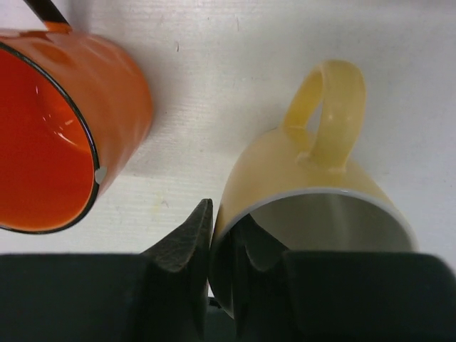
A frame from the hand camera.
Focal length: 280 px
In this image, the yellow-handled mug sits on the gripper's right.
